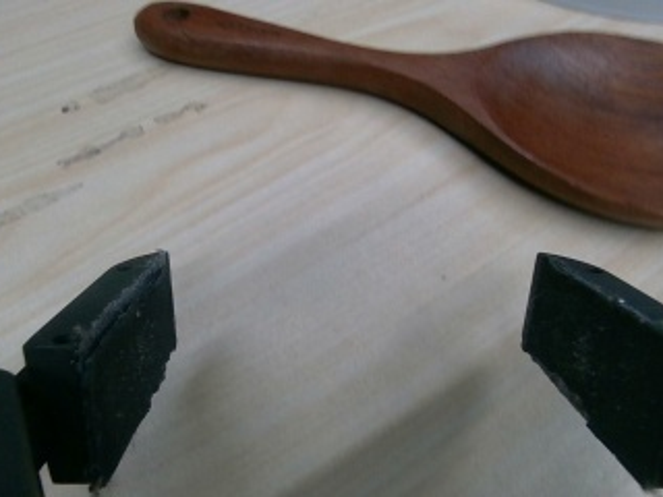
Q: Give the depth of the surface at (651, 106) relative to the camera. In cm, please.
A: about 16 cm
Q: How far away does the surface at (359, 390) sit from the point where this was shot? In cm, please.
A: about 11 cm
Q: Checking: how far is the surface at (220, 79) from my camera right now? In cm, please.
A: about 16 cm
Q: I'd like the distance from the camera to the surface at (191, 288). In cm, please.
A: about 12 cm
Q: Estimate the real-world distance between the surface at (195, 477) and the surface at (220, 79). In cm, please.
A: about 13 cm
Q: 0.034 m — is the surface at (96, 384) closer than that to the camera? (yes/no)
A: no
